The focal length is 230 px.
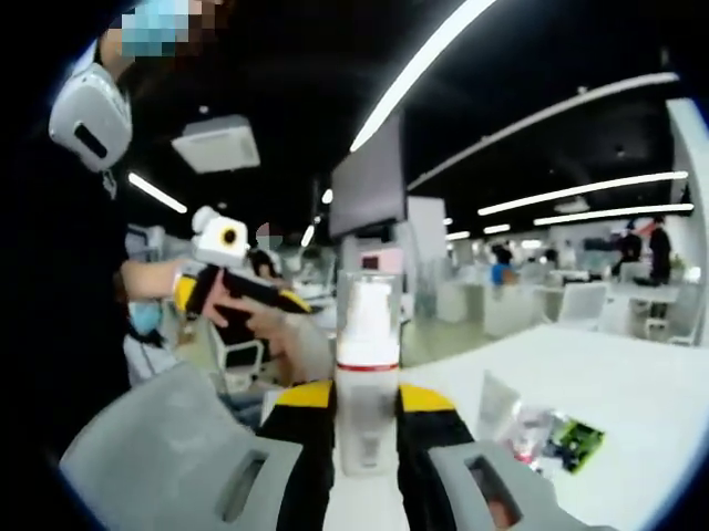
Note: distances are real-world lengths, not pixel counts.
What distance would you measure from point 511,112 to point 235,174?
4.19 m

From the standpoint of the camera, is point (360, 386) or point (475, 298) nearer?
point (360, 386)

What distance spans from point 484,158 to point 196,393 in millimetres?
4209

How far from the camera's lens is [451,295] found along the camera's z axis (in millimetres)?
3699

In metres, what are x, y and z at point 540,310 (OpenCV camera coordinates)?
(1.835, 0.353, 2.020)

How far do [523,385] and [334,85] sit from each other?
2661 millimetres

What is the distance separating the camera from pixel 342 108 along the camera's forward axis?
2164 millimetres

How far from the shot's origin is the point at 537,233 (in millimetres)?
4163

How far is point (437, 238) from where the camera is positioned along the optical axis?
472.6cm

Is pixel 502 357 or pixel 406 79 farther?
pixel 406 79

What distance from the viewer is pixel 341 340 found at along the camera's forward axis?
0.10m

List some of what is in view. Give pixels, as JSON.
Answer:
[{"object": "red band", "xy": [367, 368]}]

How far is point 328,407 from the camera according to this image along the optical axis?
8.2 cm

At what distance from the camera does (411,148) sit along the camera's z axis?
3188 millimetres

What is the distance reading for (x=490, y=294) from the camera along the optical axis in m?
2.67

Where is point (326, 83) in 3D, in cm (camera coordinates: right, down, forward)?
(-41.8, -192.0, 171.2)

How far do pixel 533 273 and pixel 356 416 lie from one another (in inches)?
147.15

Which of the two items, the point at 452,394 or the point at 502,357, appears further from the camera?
the point at 502,357
